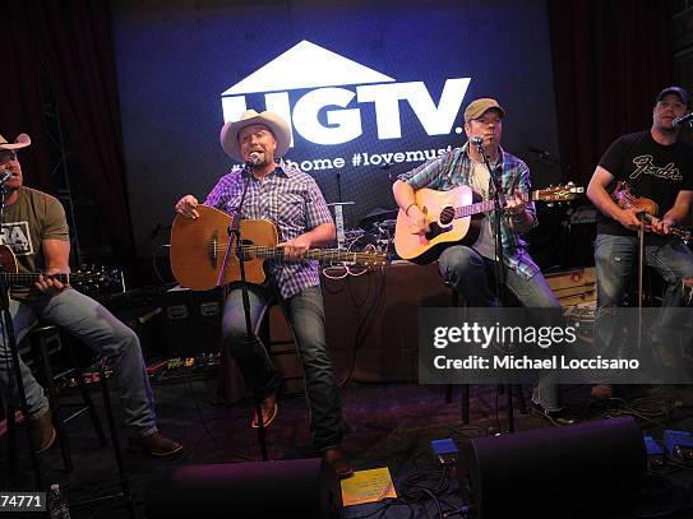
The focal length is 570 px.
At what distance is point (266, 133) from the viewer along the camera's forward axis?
3.63m

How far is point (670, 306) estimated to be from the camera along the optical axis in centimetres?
409

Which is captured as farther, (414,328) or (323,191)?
(323,191)

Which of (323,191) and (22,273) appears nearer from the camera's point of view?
(22,273)

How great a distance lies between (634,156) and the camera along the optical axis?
161 inches

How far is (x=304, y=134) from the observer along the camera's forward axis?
6.86m

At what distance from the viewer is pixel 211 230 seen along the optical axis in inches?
142

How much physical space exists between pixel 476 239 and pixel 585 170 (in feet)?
12.4

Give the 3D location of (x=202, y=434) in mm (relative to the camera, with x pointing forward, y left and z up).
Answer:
(3837, 976, -1184)

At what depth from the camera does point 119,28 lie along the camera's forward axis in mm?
6838

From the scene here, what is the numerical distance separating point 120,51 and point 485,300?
5.58 m

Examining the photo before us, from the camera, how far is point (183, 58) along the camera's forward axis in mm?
6886

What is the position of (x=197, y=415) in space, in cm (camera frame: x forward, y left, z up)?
(423, 111, -116)

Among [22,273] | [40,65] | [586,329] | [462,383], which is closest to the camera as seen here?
[22,273]

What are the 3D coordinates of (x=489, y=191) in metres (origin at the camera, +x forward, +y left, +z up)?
(3.70, -0.94, 0.44)

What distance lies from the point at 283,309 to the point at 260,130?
115 cm

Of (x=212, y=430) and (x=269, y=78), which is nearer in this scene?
(x=212, y=430)

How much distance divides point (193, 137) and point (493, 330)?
4.75 m

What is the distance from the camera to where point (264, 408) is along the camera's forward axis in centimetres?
386

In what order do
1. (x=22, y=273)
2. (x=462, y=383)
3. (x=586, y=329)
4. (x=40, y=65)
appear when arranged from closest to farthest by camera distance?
(x=22, y=273) → (x=462, y=383) → (x=586, y=329) → (x=40, y=65)

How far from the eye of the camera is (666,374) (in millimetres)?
4144

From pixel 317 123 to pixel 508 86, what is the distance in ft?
7.76

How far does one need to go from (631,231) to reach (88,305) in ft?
12.1
